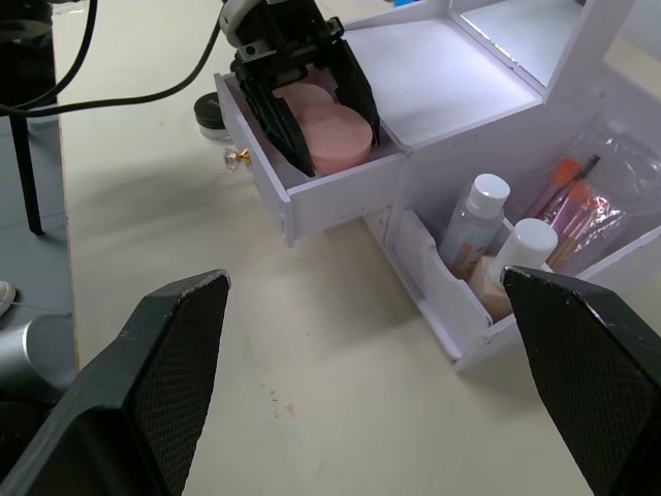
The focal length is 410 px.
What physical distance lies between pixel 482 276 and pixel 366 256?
113 millimetres

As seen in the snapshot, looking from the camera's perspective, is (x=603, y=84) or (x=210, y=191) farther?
(x=210, y=191)

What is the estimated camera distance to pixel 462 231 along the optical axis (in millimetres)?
276

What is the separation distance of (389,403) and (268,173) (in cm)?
17.7

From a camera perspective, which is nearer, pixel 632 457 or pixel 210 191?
pixel 632 457

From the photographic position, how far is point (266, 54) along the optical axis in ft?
0.82

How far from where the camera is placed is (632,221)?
0.29 metres

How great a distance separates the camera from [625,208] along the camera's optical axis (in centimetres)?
30.0

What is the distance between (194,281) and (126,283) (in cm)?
27.9

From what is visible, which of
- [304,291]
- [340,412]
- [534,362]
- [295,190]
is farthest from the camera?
[304,291]

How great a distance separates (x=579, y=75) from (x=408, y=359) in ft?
0.75

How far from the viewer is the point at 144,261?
0.34m

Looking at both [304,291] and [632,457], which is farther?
[304,291]

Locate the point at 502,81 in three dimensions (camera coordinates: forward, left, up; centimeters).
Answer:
(31.0, -13.1, 12.5)

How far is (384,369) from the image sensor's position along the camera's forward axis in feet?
0.97

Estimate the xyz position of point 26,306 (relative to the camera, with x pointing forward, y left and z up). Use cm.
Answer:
(111.2, 84.6, -17.2)

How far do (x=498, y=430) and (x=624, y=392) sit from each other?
0.805 feet

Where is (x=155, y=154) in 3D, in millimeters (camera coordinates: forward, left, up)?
(419, 182, 93)

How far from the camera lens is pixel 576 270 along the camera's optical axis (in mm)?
307

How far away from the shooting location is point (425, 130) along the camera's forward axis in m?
0.27

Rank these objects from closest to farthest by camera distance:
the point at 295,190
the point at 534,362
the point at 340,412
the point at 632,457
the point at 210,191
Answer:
the point at 632,457 < the point at 534,362 < the point at 295,190 < the point at 340,412 < the point at 210,191

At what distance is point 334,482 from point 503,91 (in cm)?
29.5

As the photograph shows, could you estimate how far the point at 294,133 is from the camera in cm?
25.2
